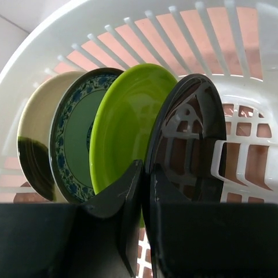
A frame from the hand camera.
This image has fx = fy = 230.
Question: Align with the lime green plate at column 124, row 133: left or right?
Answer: With respect to the fingers, the lime green plate at column 124, row 133 is located on the left.

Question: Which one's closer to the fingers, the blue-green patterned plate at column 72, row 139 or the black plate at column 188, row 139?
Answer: Comparing the blue-green patterned plate at column 72, row 139 with the black plate at column 188, row 139, the fingertips are nearer to the black plate.

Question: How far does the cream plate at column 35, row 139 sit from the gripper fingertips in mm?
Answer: From the fingertips, the distance to the cream plate at column 35, row 139 comes to 129 millimetres.

